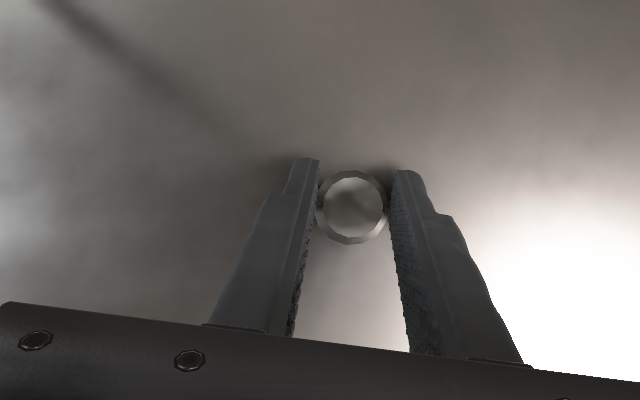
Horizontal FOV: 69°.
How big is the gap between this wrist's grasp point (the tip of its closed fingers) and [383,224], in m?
0.02

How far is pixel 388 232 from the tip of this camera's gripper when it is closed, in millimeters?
26

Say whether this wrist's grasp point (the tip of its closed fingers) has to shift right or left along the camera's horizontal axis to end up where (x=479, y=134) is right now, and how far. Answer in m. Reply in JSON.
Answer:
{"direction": "right", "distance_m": 0.059}

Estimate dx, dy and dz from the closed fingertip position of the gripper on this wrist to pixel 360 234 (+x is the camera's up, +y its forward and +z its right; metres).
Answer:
(-0.020, -0.003, 0.002)

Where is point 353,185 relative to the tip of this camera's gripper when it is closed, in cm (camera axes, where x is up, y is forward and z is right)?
(0.2, -0.3, -0.1)

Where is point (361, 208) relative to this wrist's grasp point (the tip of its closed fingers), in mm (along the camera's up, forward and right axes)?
(-9, -3, 3)

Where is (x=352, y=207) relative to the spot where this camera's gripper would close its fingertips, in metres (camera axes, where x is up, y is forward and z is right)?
(-0.008, -0.003, -0.001)

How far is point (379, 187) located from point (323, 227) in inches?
1.24

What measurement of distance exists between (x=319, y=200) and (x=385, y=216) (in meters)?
0.03

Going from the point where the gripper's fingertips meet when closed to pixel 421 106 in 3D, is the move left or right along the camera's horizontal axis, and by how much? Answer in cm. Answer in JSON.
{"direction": "right", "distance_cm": 3.2}

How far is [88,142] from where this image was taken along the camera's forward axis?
21.7 centimetres

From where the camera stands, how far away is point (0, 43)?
21.9 centimetres

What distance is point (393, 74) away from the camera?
0.709ft

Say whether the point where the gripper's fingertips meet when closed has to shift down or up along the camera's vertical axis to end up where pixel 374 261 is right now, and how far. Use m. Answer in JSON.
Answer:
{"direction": "down", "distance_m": 0.033}

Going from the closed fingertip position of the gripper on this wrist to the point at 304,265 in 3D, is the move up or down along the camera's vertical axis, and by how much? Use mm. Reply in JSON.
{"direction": "down", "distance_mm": 26}

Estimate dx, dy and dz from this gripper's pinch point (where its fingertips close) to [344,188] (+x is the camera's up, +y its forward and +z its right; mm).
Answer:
(0, -3, -5)

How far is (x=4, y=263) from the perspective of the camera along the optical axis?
0.21 meters

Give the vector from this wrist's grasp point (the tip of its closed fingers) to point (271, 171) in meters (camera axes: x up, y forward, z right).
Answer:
(0.008, 0.008, -0.038)

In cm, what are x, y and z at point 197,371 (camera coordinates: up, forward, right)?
(-2.6, 6.9, -1.8)

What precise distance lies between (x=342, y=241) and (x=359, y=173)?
3.2cm
